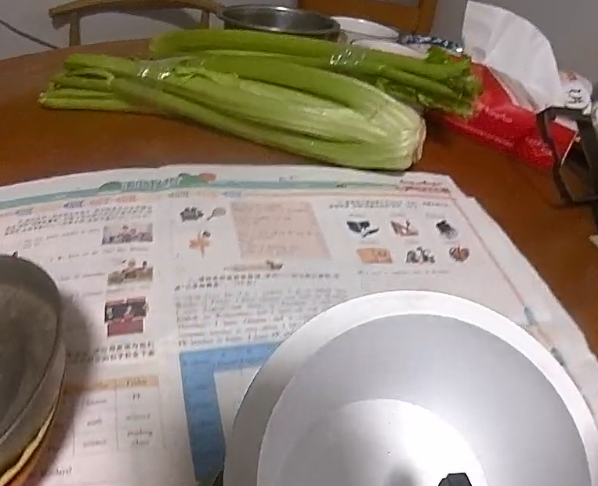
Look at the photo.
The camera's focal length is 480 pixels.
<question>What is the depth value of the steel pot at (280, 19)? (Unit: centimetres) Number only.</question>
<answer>67</answer>
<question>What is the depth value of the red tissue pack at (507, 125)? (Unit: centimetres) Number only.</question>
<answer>51</answer>
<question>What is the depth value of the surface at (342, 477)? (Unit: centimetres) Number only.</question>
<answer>13</answer>
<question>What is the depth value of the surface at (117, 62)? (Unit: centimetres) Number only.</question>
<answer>46</answer>
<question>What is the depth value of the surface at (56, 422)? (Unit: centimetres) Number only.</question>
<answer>20</answer>
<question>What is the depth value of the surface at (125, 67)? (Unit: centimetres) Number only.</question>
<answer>45</answer>
